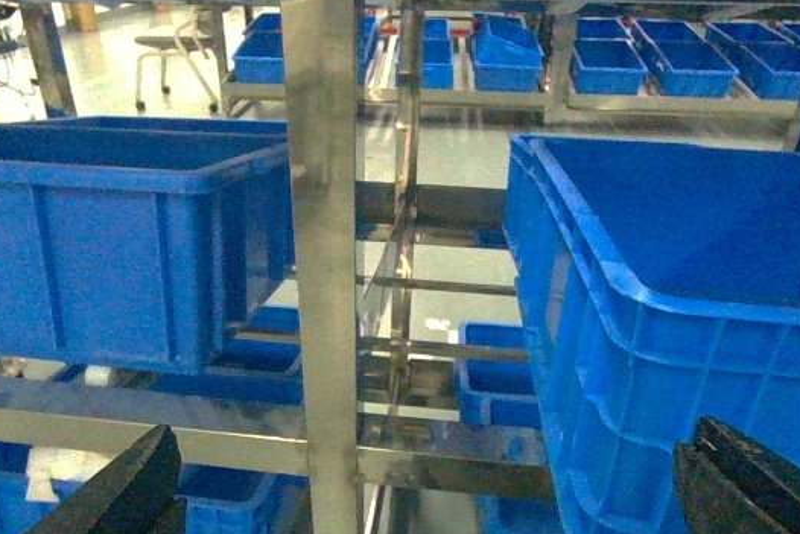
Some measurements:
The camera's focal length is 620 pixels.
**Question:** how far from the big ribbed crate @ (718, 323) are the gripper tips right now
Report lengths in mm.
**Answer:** approx. 216 mm

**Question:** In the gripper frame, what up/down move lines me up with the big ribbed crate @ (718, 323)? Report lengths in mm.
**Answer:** down 75 mm

